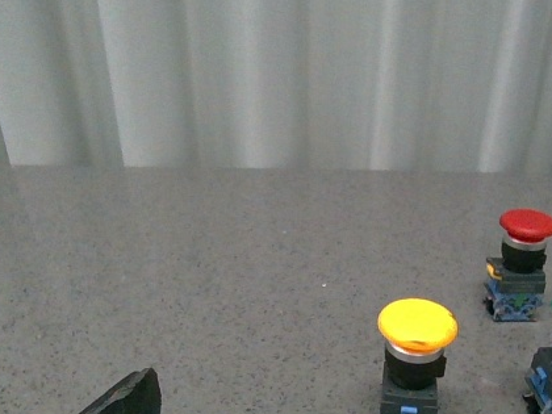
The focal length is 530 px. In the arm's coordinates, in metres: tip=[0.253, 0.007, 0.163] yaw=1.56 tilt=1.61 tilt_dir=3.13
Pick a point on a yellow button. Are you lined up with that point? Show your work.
Yellow button: at (414, 368)
Going straight down, the gripper lands: below the image
Gap right in the image ≈ 0.042 m
Gap up in the image ≈ 0.127 m
Image right, in the arm's axes = (cos(yaw), sin(yaw)) = (cos(1.56), sin(1.56)) = (0.011, 1.000)
Image up, in the arm's axes = (-sin(yaw), cos(yaw)) = (-1.000, 0.011)
Move = gap right × image right + gap up × image up = 0.042 × (0.011, 1.000) + 0.127 × (-1.000, 0.011) = (-0.127, 0.043) m
Target = tip + move = (0.253, 0.007) + (-0.127, 0.043) = (0.126, 0.050) m
Distance to move = √((-0.127)² + 0.043²) = 0.134 m
Lined up (within 0.02 m)? 0.134 ≥ 0.02, so no
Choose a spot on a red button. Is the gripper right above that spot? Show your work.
Red button: at (519, 267)
Going straight down, the gripper lands: below the image
Gap right in the image ≈ 0.136 m
Gap up in the image ≈ 0.246 m
Image right, in the arm's axes = (cos(yaw), sin(yaw)) = (cos(1.56), sin(1.56)) = (0.011, 1.000)
Image up, in the arm's axes = (-sin(yaw), cos(yaw)) = (-1.000, 0.011)
Move = gap right × image right + gap up × image up = 0.136 × (0.011, 1.000) + 0.246 × (-1.000, 0.011) = (-0.245, 0.139) m
Target = tip + move = (0.253, 0.007) + (-0.245, 0.139) = (0.008, 0.146) m
Distance to move = √((-0.245)² + 0.139²) = 0.282 m
Lined up (within 0.02 m)? 0.282 ≥ 0.02, so no
